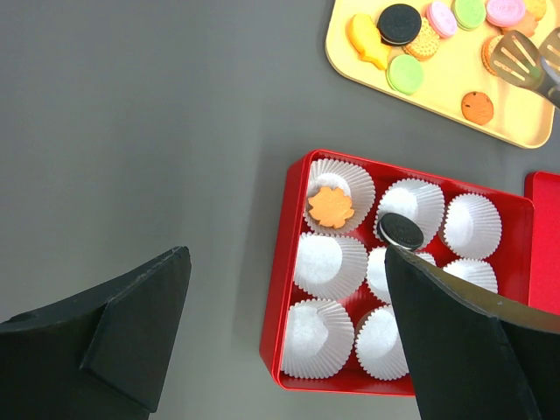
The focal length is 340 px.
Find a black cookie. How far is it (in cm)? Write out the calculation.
Position in the image: (399, 24)
Edge pixels: (377, 25), (421, 25)
Size in pixels = 421 - 377 = 44 px
Real size ≈ 4.8 cm
Distance from the camera = focal length · real size / size in pixels = 340 · 4.8 / 44 = 37.1 cm
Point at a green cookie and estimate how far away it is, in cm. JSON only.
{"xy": [405, 73], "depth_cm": 37.4}
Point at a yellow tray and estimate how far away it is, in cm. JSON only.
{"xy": [456, 72], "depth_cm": 40.1}
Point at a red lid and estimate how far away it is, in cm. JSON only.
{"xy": [541, 184], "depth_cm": 42.1}
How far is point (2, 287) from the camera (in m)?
0.274
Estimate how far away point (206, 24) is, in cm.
33.0
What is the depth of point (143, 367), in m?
0.103
